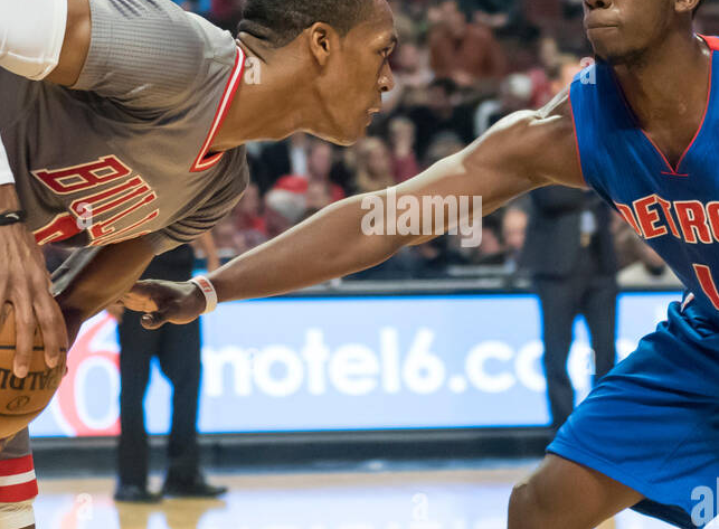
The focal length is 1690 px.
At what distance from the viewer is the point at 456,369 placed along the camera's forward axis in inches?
367

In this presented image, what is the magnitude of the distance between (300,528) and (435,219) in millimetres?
3934

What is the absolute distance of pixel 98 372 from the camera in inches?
354

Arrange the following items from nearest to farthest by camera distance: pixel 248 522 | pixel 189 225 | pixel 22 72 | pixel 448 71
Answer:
pixel 22 72
pixel 189 225
pixel 248 522
pixel 448 71

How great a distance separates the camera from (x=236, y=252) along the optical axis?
31.1ft

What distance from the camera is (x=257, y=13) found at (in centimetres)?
319

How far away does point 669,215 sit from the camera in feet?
11.1

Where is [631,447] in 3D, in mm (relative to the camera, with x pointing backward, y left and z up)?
(-3387, -547, -369)

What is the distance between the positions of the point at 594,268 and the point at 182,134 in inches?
240

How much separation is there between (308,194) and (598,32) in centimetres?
717

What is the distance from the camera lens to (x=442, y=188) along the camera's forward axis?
3.56 m

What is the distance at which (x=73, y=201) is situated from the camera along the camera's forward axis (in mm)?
3194

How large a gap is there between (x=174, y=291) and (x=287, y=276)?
0.24 m

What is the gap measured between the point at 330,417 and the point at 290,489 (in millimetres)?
675

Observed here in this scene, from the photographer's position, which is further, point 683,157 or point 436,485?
point 436,485

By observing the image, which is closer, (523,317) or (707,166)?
(707,166)

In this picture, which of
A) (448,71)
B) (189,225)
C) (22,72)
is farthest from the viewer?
(448,71)

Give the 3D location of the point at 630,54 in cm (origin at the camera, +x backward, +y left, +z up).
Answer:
(-322, -52, 40)

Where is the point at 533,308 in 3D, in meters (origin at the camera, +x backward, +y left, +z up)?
(-9.37, -0.97, -0.24)

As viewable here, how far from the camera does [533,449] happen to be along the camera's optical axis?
9390 millimetres

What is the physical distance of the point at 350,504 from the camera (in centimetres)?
816

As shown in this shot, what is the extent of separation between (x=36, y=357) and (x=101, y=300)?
656 millimetres

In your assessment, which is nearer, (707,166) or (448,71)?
(707,166)
